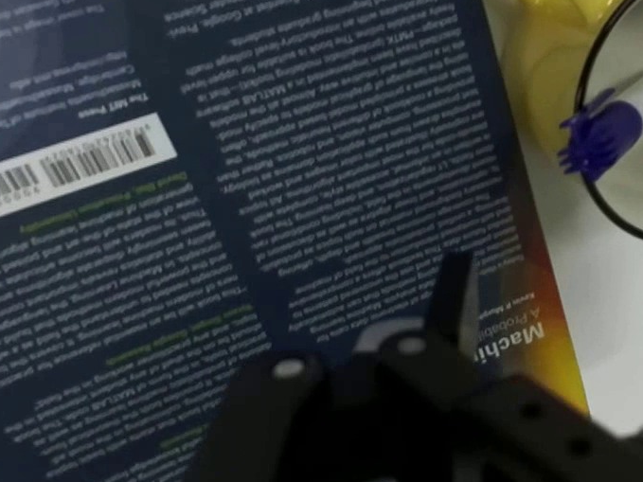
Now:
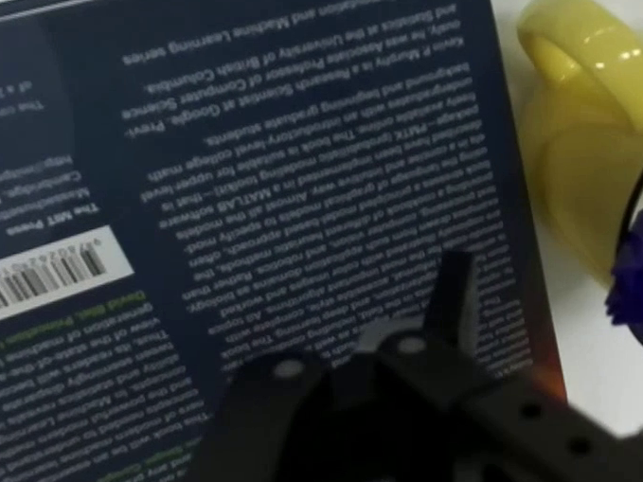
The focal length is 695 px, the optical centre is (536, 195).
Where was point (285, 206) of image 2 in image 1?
[298, 101]
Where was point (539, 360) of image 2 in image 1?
[530, 258]
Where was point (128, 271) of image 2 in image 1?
[172, 154]
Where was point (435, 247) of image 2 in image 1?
[428, 143]
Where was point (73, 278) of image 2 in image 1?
[129, 158]
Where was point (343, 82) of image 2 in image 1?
out of view
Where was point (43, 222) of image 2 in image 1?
[105, 107]
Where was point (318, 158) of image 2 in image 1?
[323, 59]
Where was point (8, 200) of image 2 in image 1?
[79, 87]
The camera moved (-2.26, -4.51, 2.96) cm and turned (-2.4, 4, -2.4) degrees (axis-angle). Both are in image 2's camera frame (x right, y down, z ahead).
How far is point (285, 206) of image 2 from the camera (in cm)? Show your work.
In image 1: (298, 101)
Lens distortion: small
With the camera's turn undone = (298, 101) rotated by (2.4, -4, 2.4) degrees = (245, 57)
Shift in y = 57 − 206 = -149 px
Pixels from centre = 57 − 195 = -138 px
Depth = (focal length × move down − pixels from centre × move ahead) ÷ shift = (695 × (-4.51) − (-138) × 2.96) ÷ (-149) = (-3134.45 − (-408.48)) ÷ (-149) = -2725.97 ÷ (-149) = 18.3 cm
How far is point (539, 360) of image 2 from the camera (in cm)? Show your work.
In image 1: (530, 258)
Lens distortion: small
With the camera's turn undone = (530, 258) rotated by (2.4, -4, 2.4) degrees = (479, 228)
Shift in y = 228 − 360 = -132 px
Pixels from centre = 228 − 195 = 33 px
Depth = (focal length × move down − pixels from centre × move ahead) ÷ shift = (695 × (-4.51) − 33 × 2.96) ÷ (-132) = (-3134.45 − 97.68) ÷ (-132) = -3232.13 ÷ (-132) = 24.5 cm
